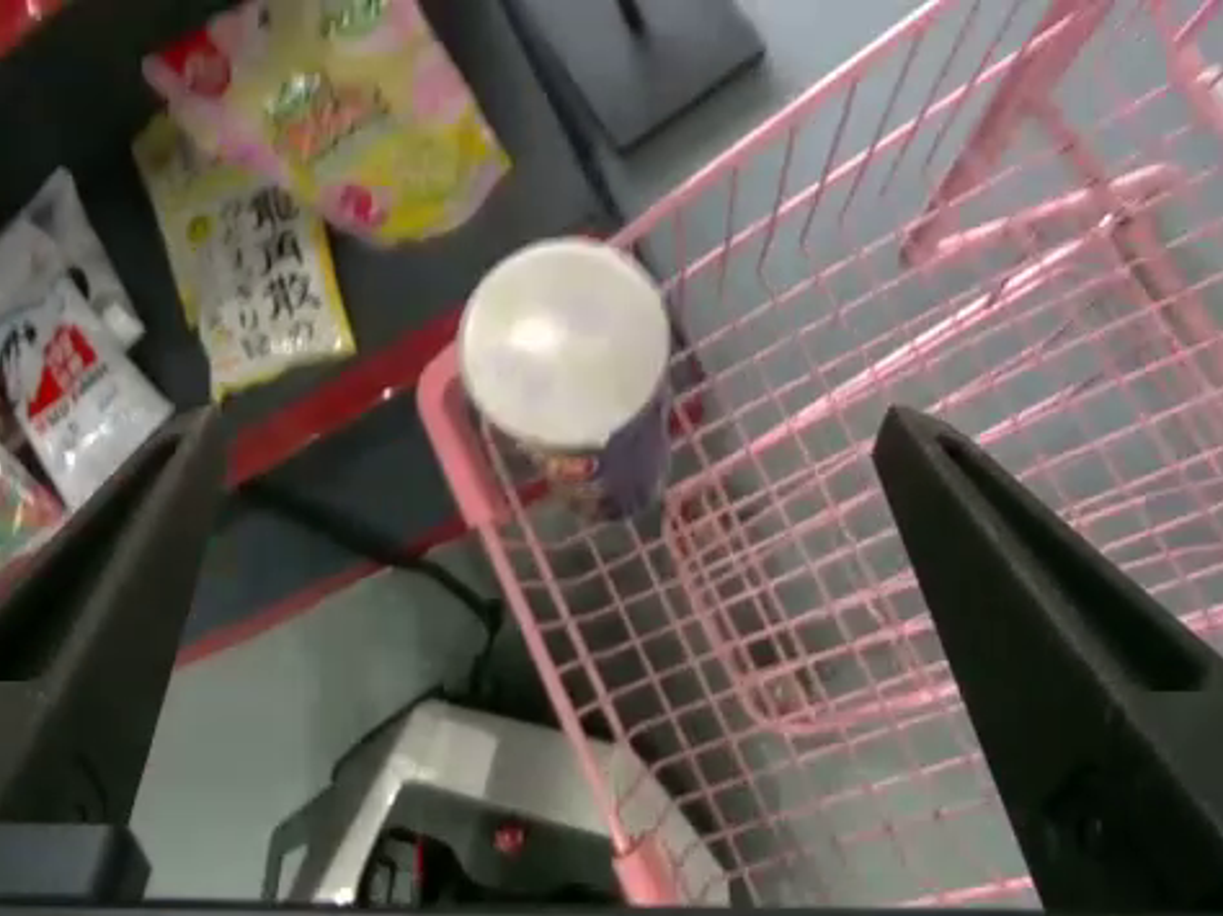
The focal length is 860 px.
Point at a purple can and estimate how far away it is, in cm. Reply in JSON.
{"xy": [568, 362], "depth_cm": 27.7}
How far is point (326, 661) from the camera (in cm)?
119.6
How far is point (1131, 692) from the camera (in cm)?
7.8
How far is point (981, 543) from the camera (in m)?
0.10
